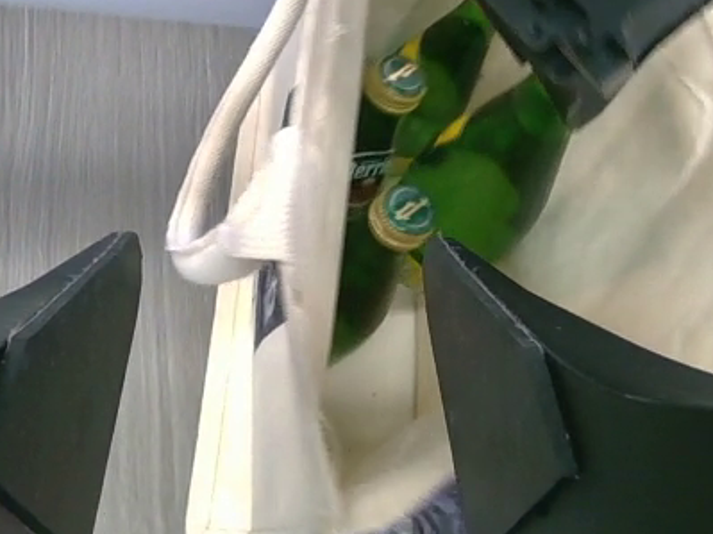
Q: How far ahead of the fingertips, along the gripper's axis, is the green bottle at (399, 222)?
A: 9.4 cm.
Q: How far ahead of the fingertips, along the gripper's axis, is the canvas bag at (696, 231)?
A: 6.0 cm.
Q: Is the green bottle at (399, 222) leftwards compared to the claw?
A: No.
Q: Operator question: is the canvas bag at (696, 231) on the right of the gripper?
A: Yes.
